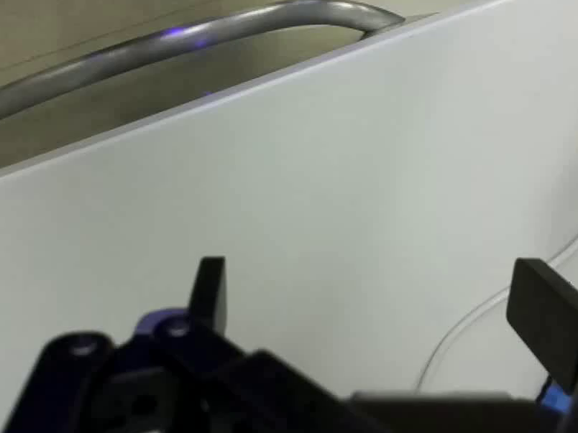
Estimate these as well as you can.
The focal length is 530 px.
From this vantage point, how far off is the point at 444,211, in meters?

0.479 m

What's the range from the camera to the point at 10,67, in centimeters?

111.1 cm

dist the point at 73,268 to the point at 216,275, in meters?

0.290 m

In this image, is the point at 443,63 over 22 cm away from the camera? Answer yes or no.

yes

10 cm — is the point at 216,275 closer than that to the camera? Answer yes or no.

no

